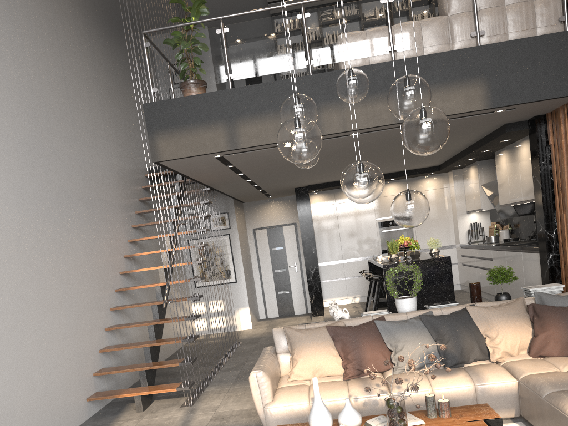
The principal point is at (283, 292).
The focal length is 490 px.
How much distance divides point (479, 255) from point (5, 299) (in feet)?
22.8

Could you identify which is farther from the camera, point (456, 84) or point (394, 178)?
point (394, 178)

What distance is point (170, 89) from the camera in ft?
16.6

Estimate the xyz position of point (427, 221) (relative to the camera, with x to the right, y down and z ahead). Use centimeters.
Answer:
(282, -139, 951)

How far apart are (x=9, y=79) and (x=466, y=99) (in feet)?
14.7

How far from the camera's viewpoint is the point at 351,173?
2691 millimetres

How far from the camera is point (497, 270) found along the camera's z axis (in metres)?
4.81

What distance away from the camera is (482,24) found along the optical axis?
4746mm

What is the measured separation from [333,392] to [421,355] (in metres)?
0.89

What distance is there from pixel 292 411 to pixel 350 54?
139 inches

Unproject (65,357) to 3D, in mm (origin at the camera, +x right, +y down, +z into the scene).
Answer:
(-2301, 688, 5104)

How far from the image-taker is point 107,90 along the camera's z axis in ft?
23.4

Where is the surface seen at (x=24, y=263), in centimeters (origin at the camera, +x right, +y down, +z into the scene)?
(-247, -27, 463)

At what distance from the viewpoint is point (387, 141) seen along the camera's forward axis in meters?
5.77

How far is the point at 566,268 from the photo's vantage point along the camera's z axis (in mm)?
5470

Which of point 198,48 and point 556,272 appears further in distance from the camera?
point 556,272

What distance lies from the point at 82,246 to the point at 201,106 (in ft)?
7.26

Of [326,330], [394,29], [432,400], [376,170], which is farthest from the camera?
[394,29]

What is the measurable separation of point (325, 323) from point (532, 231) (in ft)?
14.6

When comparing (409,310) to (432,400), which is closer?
(432,400)

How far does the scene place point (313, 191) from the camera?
943cm

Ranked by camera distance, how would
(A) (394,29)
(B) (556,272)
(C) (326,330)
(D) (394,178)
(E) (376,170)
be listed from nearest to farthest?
(E) (376,170), (C) (326,330), (A) (394,29), (B) (556,272), (D) (394,178)

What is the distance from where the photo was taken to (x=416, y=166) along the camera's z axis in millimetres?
8636
